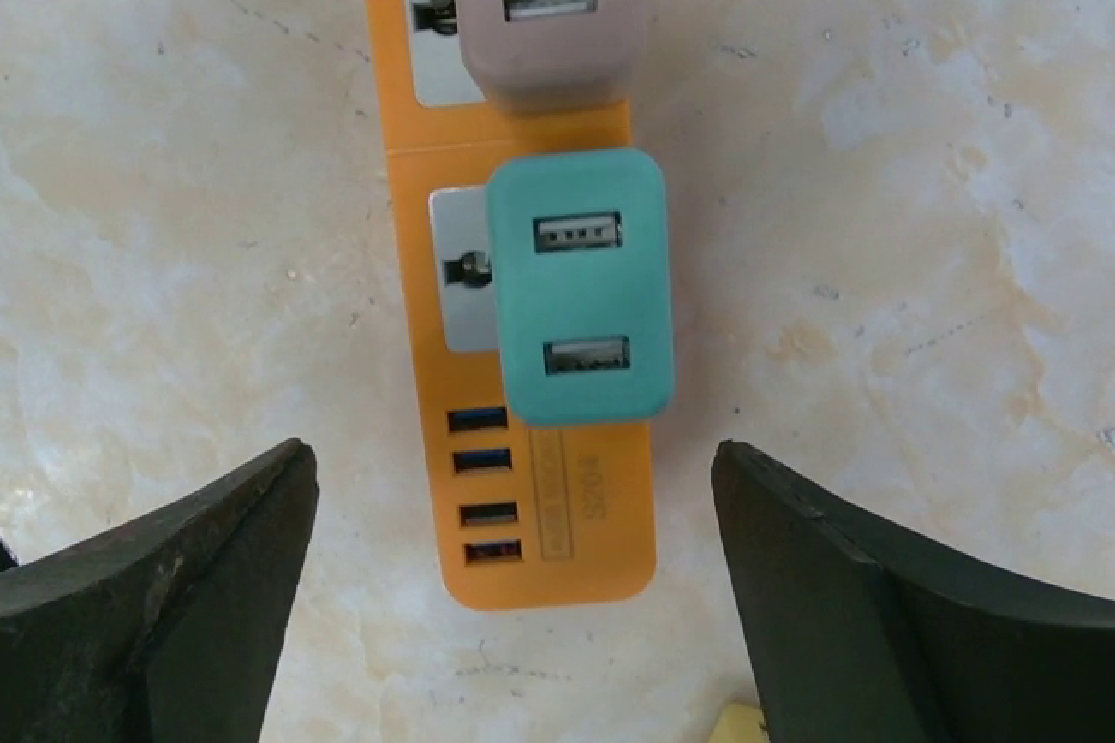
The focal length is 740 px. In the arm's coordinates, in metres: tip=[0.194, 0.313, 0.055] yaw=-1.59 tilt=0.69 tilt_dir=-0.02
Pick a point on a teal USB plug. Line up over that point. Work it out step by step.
Teal USB plug: at (578, 202)
Where the gripper would land: (521, 440)
Error right in the picture ≈ 0.009 m
Error up in the picture ≈ 0.048 m
Picture right, in the arm's axes = (cos(yaw), sin(yaw)) = (cos(-1.59), sin(-1.59)) = (-0.019, -1.000)
Picture up, in the arm's axes = (-sin(yaw), cos(yaw)) = (1.000, -0.019)
Move = error right × picture right + error up × picture up = 0.009 × (-0.019, -1.000) + 0.048 × (1.000, -0.019) = (0.048, -0.010) m
Goal = tip + move = (0.194, 0.313) + (0.048, -0.010) = (0.242, 0.303) m
Length of the move = √(0.048² + (-0.010)²) = 0.049 m
Already lined up (within 0.02 m)? 0.049 ≥ 0.02, so no
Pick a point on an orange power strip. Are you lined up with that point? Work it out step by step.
Orange power strip: at (578, 560)
Where the gripper would land: (521, 440)
Error right in the picture ≈ 0.013 m
Error up in the picture ≈ -0.029 m
Picture right, in the arm's axes = (cos(yaw), sin(yaw)) = (cos(-1.59), sin(-1.59)) = (-0.019, -1.000)
Picture up, in the arm's axes = (-sin(yaw), cos(yaw)) = (1.000, -0.019)
Move = error right × picture right + error up × picture up = 0.013 × (-0.019, -1.000) + (-0.029) × (1.000, -0.019) = (-0.029, -0.012) m
Goal = tip + move = (0.194, 0.313) + (-0.029, -0.012) = (0.165, 0.301) m
Length of the move = √((-0.029)² + (-0.012)²) = 0.031 m
Lined up (within 0.02 m)? 0.031 ≥ 0.02, so no
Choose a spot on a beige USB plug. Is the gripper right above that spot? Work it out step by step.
Beige USB plug: at (552, 9)
Where the gripper would land: (521, 440)
Error right in the picture ≈ 0.006 m
Error up in the picture ≈ 0.074 m
Picture right, in the arm's axes = (cos(yaw), sin(yaw)) = (cos(-1.59), sin(-1.59)) = (-0.019, -1.000)
Picture up, in the arm's axes = (-sin(yaw), cos(yaw)) = (1.000, -0.019)
Move = error right × picture right + error up × picture up = 0.006 × (-0.019, -1.000) + 0.074 × (1.000, -0.019) = (0.074, -0.007) m
Goal = tip + move = (0.194, 0.313) + (0.074, -0.007) = (0.268, 0.306) m
Length of the move = √(0.074² + (-0.007)²) = 0.074 m
Lined up (within 0.02 m)? 0.074 ≥ 0.02, so no
